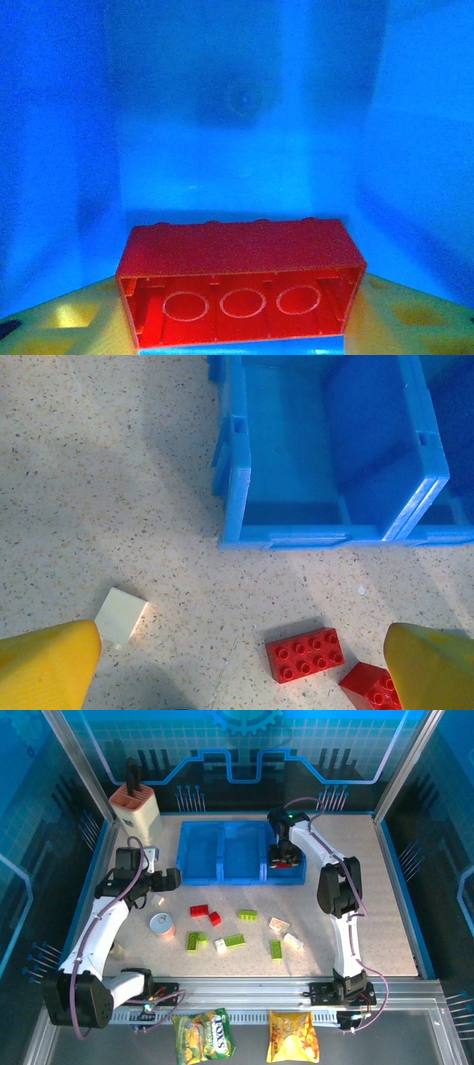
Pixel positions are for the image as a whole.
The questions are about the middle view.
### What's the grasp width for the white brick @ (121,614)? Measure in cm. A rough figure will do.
3 centimetres

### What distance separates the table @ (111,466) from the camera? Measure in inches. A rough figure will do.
11 inches

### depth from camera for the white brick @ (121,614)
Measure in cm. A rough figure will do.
23 centimetres

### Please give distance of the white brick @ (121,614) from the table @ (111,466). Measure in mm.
139 millimetres

